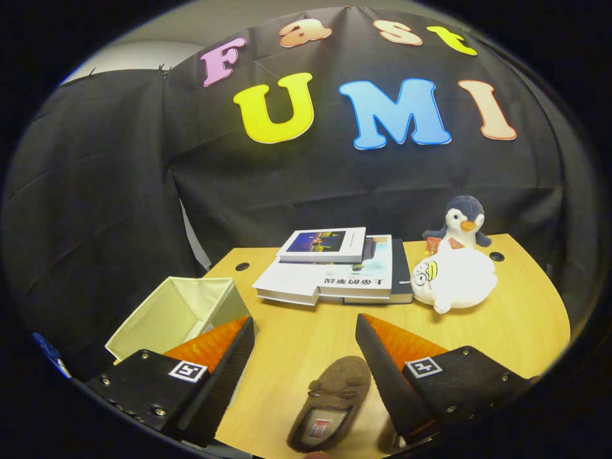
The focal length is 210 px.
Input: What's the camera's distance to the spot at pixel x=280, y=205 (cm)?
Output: 83.6
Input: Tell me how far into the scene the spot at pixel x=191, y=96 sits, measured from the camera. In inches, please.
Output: 27.4
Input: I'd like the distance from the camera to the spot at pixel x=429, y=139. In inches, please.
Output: 21.8
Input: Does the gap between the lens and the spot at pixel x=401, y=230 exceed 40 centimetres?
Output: yes
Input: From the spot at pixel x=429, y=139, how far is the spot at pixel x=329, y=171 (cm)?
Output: 39.0
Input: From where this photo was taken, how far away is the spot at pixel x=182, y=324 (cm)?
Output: 38.9
